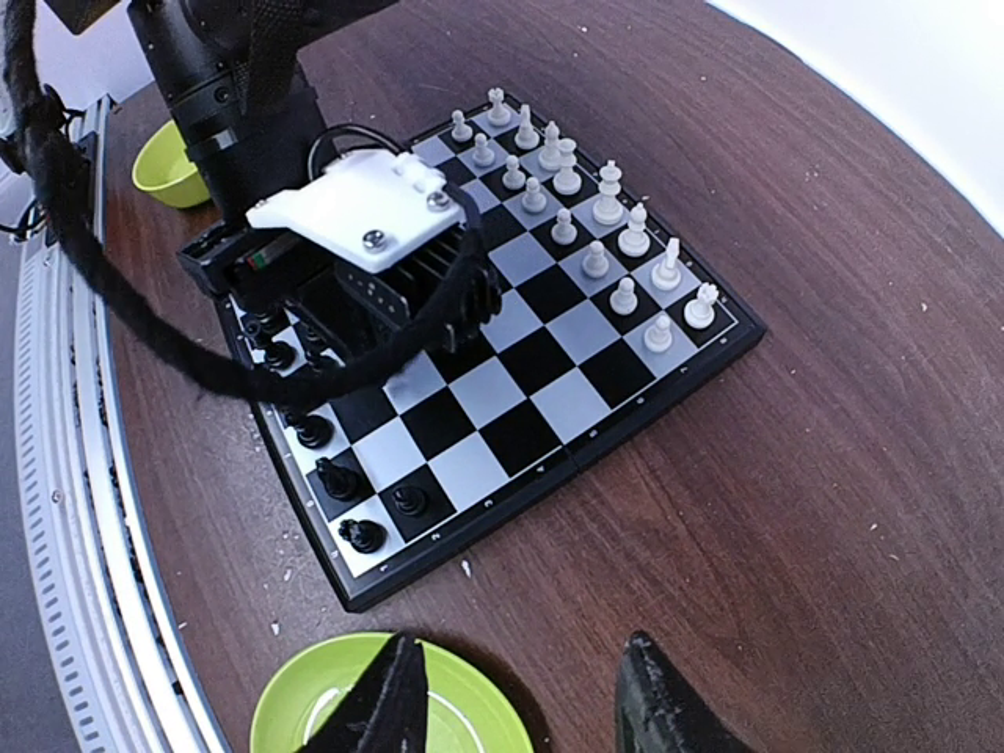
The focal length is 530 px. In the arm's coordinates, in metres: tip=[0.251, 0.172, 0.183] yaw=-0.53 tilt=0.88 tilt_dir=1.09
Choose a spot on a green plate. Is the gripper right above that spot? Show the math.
Green plate: pixel (472, 720)
Where the gripper would land: (537, 636)
Offset right in the image ≈ -0.033 m
Offset up in the image ≈ -0.045 m
Image right, in the arm's axes = (cos(yaw), sin(yaw)) = (cos(-0.53), sin(-0.53)) = (0.863, -0.506)
Image up, in the arm's axes = (-sin(yaw), cos(yaw)) = (0.506, 0.863)
Move = offset right × image right + offset up × image up = -0.033 × (0.863, -0.506) + (-0.045) × (0.506, 0.863) = (-0.051, -0.022) m
New position = tip + move = (0.251, 0.172) + (-0.051, -0.022) = (0.200, 0.150) m
Length of the move = √((-0.051)² + (-0.022)²) = 0.056 m
Lined up (within 0.02 m)? 0.056 ≥ 0.02, so no
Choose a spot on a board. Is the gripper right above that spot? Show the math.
Board: pixel (487, 427)
Where the gripper would land: (537, 636)
Offset right in the image ≈ -0.024 m
Offset up in the image ≈ 0.108 m
Image right, in the arm's axes = (cos(yaw), sin(yaw)) = (cos(-0.53), sin(-0.53)) = (0.863, -0.506)
Image up, in the arm's axes = (-sin(yaw), cos(yaw)) = (0.506, 0.863)
Move = offset right × image right + offset up × image up = -0.024 × (0.863, -0.506) + 0.108 × (0.506, 0.863) = (0.034, 0.105) m
New position = tip + move = (0.251, 0.172) + (0.034, 0.105) = (0.285, 0.277) m
Length of the move = √(0.034² + 0.105²) = 0.110 m
Lined up (within 0.02 m)? 0.110 ≥ 0.02, so no
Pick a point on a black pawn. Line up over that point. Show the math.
Black pawn: pixel (364, 534)
Where the gripper would land: (537, 636)
Offset right in the image ≈ -0.084 m
Offset up in the image ≈ 0.049 m
Image right, in the arm's axes = (cos(yaw), sin(yaw)) = (cos(-0.53), sin(-0.53)) = (0.863, -0.506)
Image up, in the arm's axes = (-sin(yaw), cos(yaw)) = (0.506, 0.863)
Move = offset right × image right + offset up × image up = -0.084 × (0.863, -0.506) + 0.049 × (0.506, 0.863) = (-0.048, 0.085) m
New position = tip + move = (0.251, 0.172) + (-0.048, 0.085) = (0.203, 0.257) m
Length of the move = √((-0.048)² + 0.085²) = 0.098 m
Already lined up (within 0.02 m)? 0.098 ≥ 0.02, so no
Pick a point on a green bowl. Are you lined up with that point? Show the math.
Green bowl: pixel (173, 187)
Where the gripper would land: (537, 636)
Offset right in the image ≈ -0.280 m
Offset up in the image ≈ 0.301 m
Image right, in the arm's axes = (cos(yaw), sin(yaw)) = (cos(-0.53), sin(-0.53)) = (0.863, -0.506)
Image up, in the arm's axes = (-sin(yaw), cos(yaw)) = (0.506, 0.863)
Move = offset right × image right + offset up × image up = -0.280 × (0.863, -0.506) + 0.301 × (0.506, 0.863) = (-0.089, 0.401) m
New position = tip + move = (0.251, 0.172) + (-0.089, 0.401) = (0.162, 0.573) m
Length of the move = √((-0.089)² + 0.401²) = 0.411 m
Lined up (within 0.02 m)? 0.411 ≥ 0.02, so no
